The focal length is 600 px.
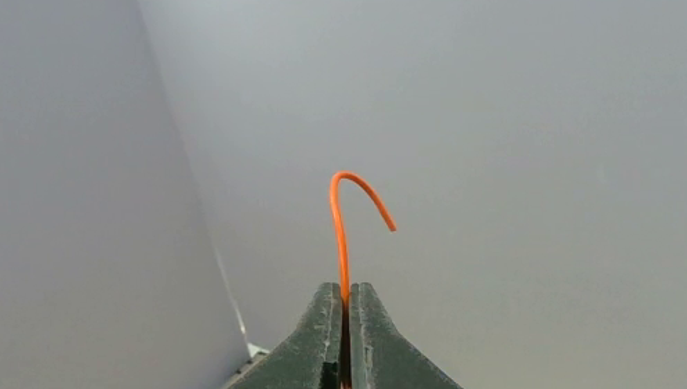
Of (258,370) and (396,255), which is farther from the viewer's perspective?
(396,255)

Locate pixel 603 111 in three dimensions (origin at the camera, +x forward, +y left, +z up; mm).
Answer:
(585, -252, 80)

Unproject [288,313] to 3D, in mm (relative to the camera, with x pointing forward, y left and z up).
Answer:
(1022, 94, -204)

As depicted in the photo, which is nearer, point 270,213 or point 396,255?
point 396,255

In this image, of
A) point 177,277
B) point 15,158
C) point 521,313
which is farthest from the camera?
point 177,277

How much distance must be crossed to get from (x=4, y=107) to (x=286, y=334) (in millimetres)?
558

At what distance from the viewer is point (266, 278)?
101.7 centimetres

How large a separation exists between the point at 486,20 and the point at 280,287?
569 millimetres

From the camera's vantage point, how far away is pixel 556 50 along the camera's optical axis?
1.935 feet

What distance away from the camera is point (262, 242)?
0.982m

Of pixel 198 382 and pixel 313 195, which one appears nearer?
pixel 313 195

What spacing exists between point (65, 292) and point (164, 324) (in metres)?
0.183

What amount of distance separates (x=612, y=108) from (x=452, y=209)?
226 millimetres

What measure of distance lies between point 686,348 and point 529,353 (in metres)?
0.186

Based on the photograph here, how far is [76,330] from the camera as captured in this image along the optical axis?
34.01 inches

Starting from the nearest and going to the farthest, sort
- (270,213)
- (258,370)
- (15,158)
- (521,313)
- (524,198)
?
(258,370), (524,198), (521,313), (15,158), (270,213)

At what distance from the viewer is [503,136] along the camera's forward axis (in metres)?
0.658

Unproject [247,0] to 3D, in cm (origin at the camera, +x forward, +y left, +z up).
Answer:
(79.4, 12.4, 24.9)

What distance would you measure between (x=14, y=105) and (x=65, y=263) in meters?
0.223

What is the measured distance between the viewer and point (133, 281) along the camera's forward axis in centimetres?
93.5

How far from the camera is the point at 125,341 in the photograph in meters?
0.926

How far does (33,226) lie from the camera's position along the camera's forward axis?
2.654ft

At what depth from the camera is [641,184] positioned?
1.937 ft
